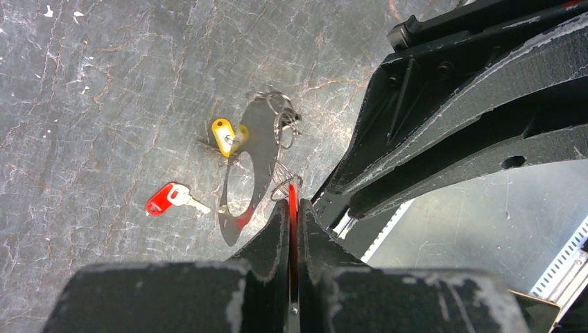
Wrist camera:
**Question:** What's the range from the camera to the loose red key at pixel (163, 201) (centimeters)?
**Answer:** 35.4 centimeters

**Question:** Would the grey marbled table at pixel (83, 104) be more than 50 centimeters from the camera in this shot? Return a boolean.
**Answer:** False

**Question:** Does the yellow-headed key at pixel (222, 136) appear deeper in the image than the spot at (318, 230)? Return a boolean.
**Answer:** True

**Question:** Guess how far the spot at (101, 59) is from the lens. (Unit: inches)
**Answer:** 12.3 inches

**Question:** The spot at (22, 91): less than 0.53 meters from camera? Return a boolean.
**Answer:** True

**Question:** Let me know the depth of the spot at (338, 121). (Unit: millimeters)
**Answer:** 396 millimeters

